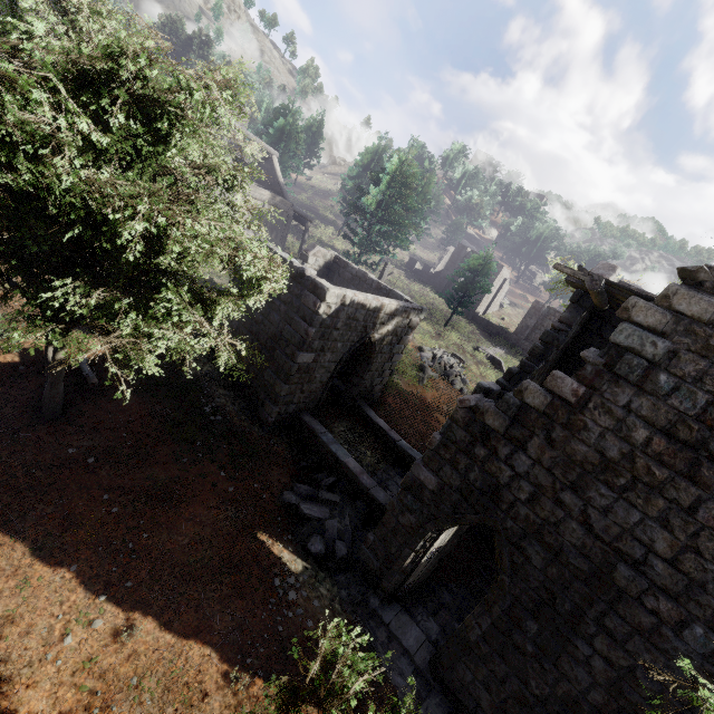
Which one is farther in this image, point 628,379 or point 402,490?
point 402,490

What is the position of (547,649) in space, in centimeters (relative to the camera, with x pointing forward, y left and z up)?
(664, -354, -545)

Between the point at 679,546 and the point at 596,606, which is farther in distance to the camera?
the point at 596,606

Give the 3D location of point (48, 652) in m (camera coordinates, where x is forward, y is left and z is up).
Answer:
(5.57, 4.82, -4.61)

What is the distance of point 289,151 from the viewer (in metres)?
33.8

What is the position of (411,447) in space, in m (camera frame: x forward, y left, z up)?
(13.65, -2.07, -3.48)

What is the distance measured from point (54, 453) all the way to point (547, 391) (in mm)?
10390

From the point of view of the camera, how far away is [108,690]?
5562 mm

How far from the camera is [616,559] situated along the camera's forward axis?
5.99m

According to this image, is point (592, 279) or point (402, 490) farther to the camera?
point (402, 490)

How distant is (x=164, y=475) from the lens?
8.63 m

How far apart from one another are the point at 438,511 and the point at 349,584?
325cm

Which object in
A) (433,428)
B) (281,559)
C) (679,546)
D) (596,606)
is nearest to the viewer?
(679,546)

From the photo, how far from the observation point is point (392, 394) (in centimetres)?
1775

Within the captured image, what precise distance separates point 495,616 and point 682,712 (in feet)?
9.12

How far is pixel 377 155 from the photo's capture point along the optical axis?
40.9 meters

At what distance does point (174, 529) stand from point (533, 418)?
25.7ft

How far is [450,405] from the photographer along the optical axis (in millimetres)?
19797

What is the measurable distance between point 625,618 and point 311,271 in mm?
10086

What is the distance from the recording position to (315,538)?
925 cm

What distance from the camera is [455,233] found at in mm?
66438

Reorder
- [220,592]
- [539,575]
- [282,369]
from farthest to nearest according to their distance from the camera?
[282,369]
[220,592]
[539,575]

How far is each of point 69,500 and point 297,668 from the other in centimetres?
561
